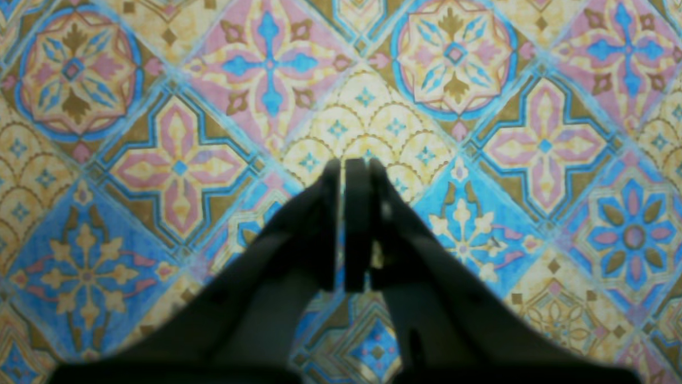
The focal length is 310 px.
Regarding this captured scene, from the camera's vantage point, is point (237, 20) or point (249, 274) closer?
point (249, 274)

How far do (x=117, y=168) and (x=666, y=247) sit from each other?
380 mm

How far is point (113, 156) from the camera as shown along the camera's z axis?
0.205 metres

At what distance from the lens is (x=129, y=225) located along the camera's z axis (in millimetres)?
205

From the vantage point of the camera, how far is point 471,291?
0.063 metres

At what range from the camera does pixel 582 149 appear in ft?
0.677

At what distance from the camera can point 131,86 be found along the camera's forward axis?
0.206m

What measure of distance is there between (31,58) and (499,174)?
1.040ft

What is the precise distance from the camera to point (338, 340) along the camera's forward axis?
20.5 cm

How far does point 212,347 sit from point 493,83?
0.731 ft

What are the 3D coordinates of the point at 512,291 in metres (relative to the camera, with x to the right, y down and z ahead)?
(0.118, 0.068, 0.206)

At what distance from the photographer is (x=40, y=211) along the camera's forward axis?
205 mm

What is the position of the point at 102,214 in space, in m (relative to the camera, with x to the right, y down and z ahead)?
(-0.154, 0.015, 0.205)

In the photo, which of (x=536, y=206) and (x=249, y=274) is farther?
(x=536, y=206)

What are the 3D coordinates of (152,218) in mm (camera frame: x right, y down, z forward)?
(-122, 17, 205)

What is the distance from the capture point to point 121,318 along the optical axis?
20.4 centimetres

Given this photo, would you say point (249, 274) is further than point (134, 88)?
No

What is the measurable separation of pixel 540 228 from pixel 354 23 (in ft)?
0.618

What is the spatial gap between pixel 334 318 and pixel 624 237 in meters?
0.210

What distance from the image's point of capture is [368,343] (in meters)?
0.205

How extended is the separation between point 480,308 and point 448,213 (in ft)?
0.508
